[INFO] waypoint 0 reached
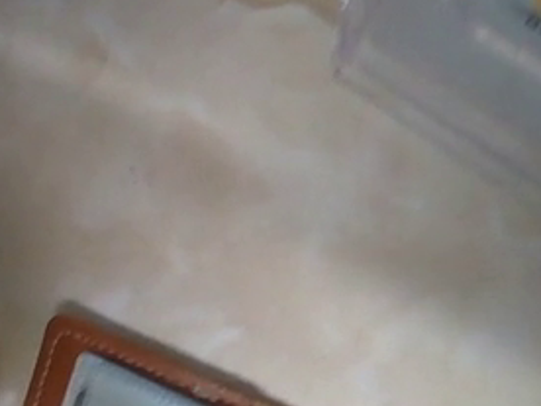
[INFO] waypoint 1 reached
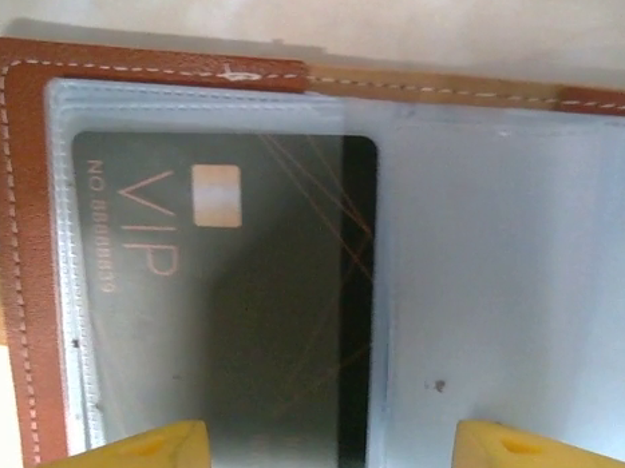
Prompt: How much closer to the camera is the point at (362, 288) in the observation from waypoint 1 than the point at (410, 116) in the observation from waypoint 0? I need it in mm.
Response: 78 mm

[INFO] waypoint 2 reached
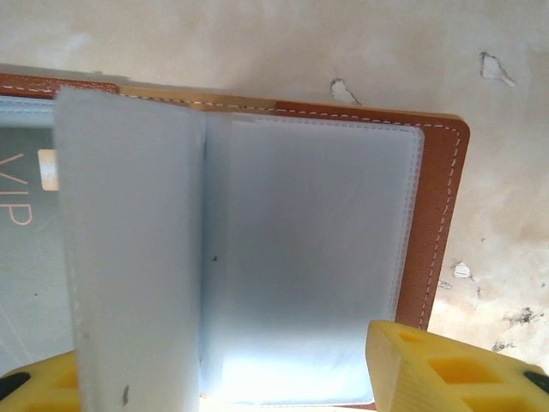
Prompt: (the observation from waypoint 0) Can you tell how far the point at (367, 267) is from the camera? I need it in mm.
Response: 176 mm

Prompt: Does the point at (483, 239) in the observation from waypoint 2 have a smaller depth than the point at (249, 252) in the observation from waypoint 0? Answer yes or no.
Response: yes

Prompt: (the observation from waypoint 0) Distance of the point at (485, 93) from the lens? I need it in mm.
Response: 166 mm

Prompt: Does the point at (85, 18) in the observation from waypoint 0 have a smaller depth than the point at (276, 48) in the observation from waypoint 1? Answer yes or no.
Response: no

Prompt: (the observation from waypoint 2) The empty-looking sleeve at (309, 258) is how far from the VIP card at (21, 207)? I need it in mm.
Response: 82 mm

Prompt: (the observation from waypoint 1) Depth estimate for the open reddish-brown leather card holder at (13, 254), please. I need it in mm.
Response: 106 mm

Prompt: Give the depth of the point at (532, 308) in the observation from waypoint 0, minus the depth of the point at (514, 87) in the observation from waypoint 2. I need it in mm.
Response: 52 mm

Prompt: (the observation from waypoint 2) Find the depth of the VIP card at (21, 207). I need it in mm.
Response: 93 mm

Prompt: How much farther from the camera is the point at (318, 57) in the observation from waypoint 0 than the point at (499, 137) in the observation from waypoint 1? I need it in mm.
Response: 91 mm

